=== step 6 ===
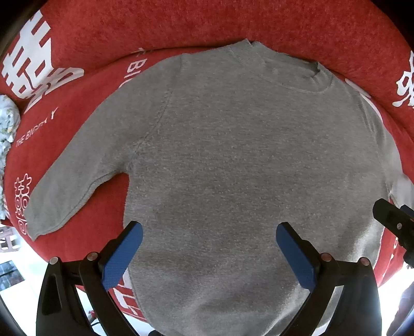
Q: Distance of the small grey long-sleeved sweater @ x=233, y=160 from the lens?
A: 156mm
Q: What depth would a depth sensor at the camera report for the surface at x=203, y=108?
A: 169mm
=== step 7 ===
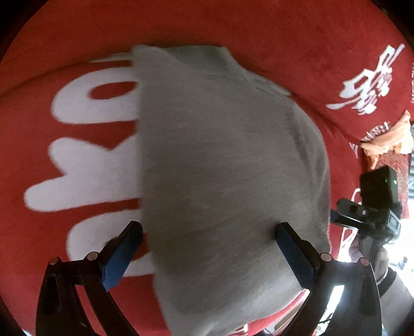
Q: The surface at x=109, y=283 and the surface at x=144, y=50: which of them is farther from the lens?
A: the surface at x=144, y=50
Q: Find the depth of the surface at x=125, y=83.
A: 114mm
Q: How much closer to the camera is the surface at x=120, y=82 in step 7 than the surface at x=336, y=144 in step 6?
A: 30mm
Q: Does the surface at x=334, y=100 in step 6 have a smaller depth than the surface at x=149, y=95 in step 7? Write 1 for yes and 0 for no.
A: 0
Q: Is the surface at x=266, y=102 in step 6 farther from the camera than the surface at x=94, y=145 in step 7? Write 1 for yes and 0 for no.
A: 1
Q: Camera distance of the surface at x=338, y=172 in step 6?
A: 135mm
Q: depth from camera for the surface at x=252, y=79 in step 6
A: 174mm
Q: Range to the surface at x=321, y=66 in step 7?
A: 112mm
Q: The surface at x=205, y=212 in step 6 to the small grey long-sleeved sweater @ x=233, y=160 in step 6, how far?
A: 57mm
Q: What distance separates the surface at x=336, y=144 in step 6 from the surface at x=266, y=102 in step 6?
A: 101mm
